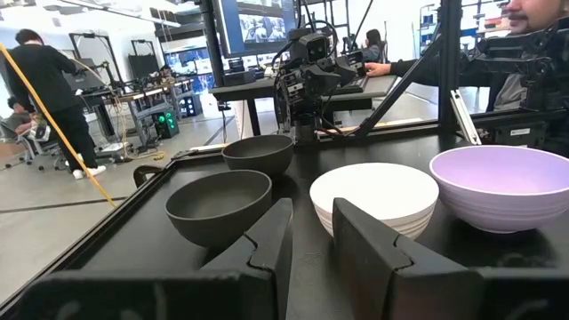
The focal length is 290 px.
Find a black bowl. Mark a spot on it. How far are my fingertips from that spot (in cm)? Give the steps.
Where the fingertips would meet: at (313, 213), depth ~ 11.0 cm
Black bowl: at (220, 204), depth ~ 47.0 cm
Forward = object depth - fingertip depth = 47.0 - 11.0 = 36.0 cm
Right of the fingertips ~ -11.9 cm
Down from the fingertips ~ 4.8 cm
Total distance = sqrt(forward**2 + right**2 + down**2) = sqrt(36.0**2 + (-11.9)**2 + 4.8**2) = 38.2 cm
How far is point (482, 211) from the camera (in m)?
0.320
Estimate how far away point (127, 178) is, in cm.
347.8
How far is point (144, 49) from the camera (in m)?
5.226
